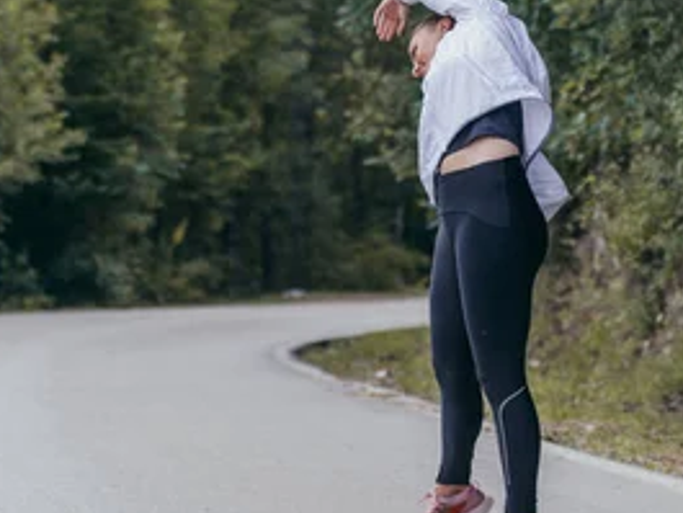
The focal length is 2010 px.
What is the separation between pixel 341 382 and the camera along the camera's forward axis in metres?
15.3

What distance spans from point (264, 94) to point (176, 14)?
546 cm

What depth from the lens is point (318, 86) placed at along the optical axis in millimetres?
53446

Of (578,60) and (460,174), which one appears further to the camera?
(578,60)

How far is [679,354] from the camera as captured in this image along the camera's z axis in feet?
47.2

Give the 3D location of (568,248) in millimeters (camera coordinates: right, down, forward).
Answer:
(2258, -78, 20186)

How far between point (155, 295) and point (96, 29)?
679 cm

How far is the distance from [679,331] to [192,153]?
34.3m

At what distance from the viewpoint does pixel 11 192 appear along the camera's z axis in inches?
1483

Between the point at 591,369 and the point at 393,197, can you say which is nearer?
the point at 591,369

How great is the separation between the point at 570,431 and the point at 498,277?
191 inches

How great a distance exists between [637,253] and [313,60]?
38.9 meters

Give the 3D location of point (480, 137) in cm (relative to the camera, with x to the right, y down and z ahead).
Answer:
(45, -38, 652)

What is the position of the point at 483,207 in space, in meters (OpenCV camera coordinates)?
(0.45, -0.16, 6.49)

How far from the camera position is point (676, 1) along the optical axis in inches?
543

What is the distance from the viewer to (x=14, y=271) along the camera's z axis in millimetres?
38688

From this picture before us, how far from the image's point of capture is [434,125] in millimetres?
6604

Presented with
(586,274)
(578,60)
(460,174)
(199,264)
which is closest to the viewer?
(460,174)

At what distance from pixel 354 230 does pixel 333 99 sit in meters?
7.89

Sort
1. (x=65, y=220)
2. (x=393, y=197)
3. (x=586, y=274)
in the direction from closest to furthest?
(x=586, y=274)
(x=65, y=220)
(x=393, y=197)

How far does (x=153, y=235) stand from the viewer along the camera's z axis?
51.7 meters

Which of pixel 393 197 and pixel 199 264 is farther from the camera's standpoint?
pixel 393 197

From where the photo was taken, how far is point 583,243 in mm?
19531
